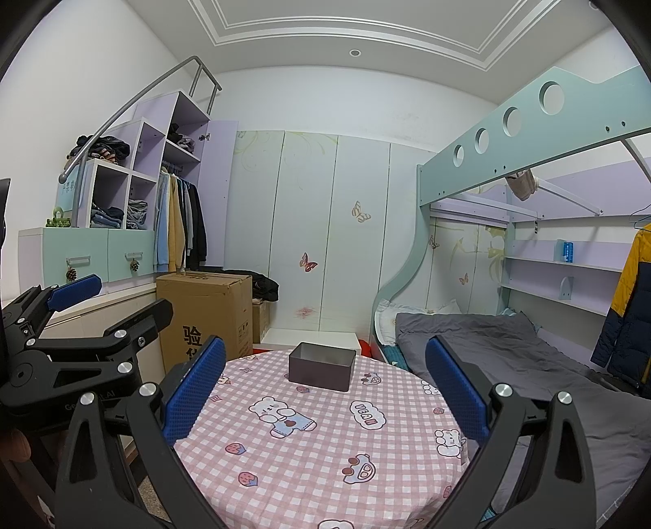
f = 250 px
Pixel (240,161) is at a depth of 1.702 m.
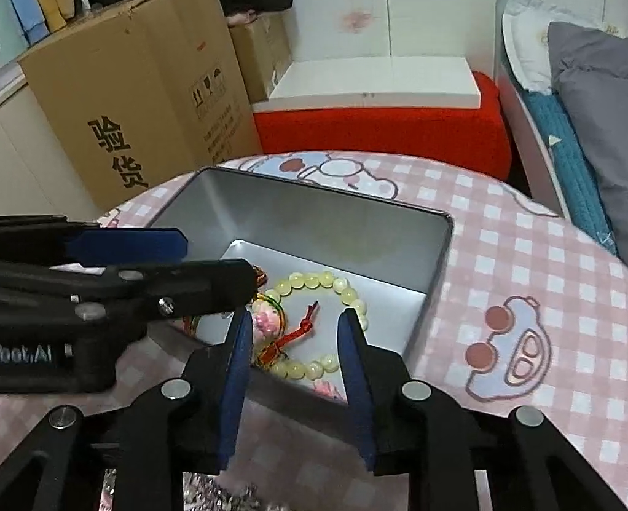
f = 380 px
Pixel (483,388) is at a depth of 0.170 m.
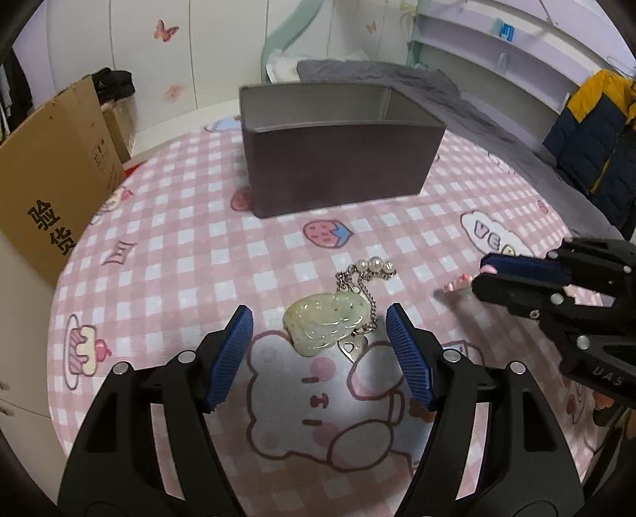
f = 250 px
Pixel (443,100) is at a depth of 1.010 m.
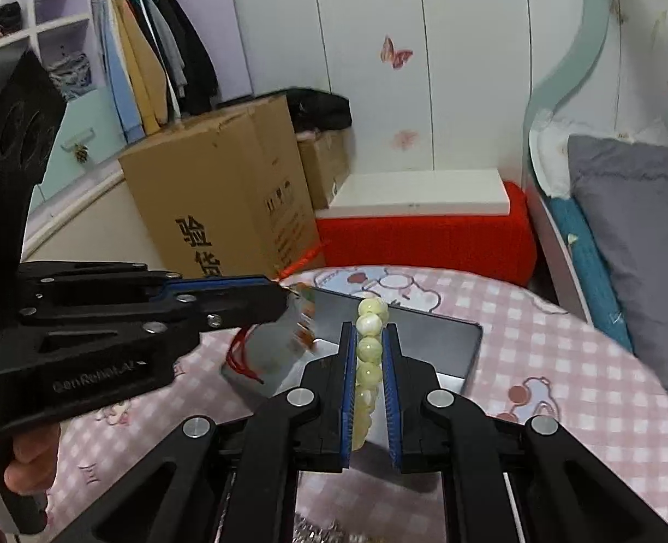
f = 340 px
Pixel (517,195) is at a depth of 1.127 m.
